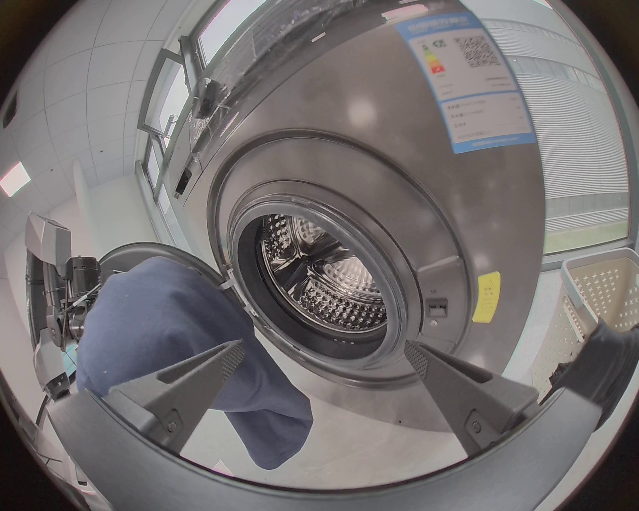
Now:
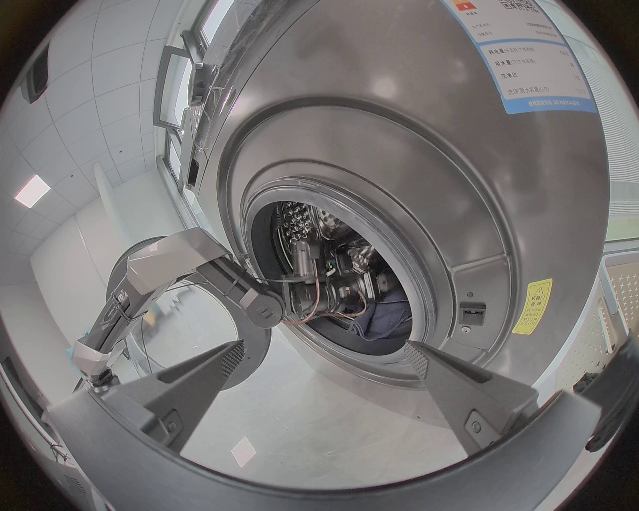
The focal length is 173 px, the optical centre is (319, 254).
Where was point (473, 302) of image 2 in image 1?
[437, 297]
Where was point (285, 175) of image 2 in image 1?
[278, 192]
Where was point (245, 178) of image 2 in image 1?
[238, 192]
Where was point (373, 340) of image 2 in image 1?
[349, 344]
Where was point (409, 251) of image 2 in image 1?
[381, 257]
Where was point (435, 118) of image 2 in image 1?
[402, 155]
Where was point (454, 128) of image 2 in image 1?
[415, 162]
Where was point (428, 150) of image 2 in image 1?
[395, 179]
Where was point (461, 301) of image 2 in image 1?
[426, 297]
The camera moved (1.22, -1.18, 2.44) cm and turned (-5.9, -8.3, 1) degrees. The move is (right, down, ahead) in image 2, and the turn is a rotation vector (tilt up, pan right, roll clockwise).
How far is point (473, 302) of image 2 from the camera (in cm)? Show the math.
In image 1: (437, 297)
Lens distortion: too large to triangulate
Depth ≈ 10.4 cm
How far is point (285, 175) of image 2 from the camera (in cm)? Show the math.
In image 1: (278, 192)
Lens distortion: small
Without the rotation = (278, 192) rotated by (5.9, 8.3, -1) degrees = (301, 173)
Shift in x = 301 - 285 = 16 px
Pixels from centre = 301 - 319 = -18 px
Depth = (focal length * move right - pixels from centre * move ahead) / shift = (173 * 1.22 - (-18) * 2.44) / 16 = (211.06 - (-43.92)) / 16 = 254.98 / 16 = 15.9 cm
